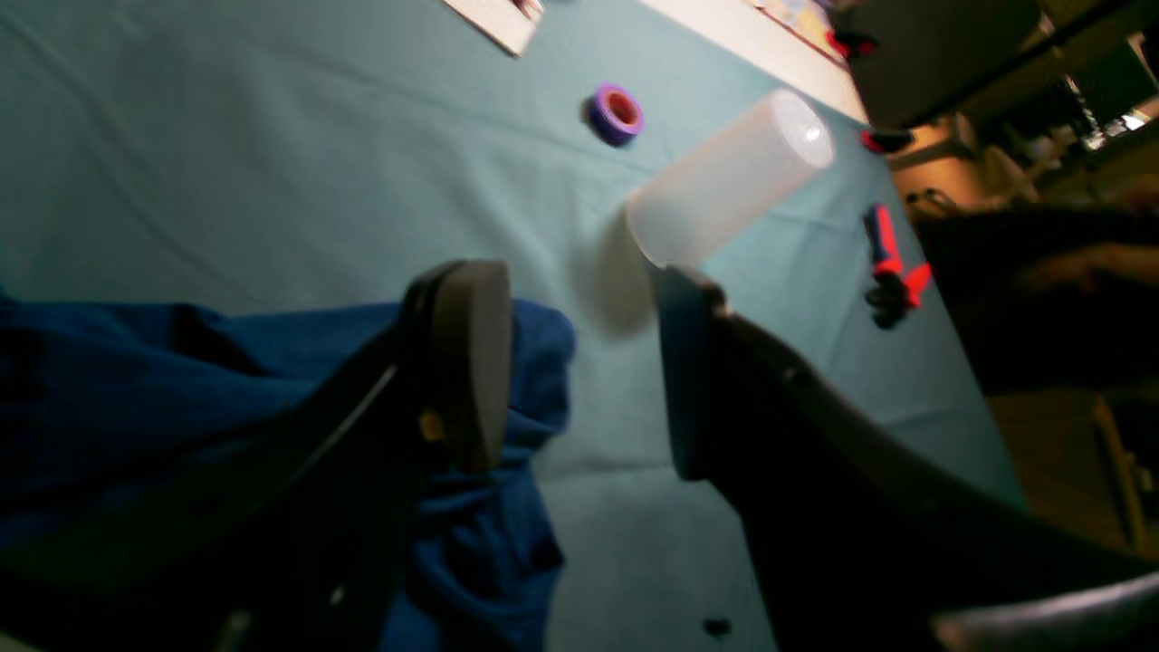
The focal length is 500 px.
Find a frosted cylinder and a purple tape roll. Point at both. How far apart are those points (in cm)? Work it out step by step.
Frosted cylinder: at (718, 188), depth ~ 34.1 cm
Purple tape roll: at (613, 111), depth ~ 43.2 cm
Difference in the image plane ~ 11.4 cm
Depth difference = 43.2 - 34.1 = 9.1 cm
Straight-line distance = sqrt(difference in the image plane**2 + depth difference**2) = sqrt(11.4**2 + 9.1**2) = 14.6 cm
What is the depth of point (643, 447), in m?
0.328
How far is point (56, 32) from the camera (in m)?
0.221
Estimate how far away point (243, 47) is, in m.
0.268
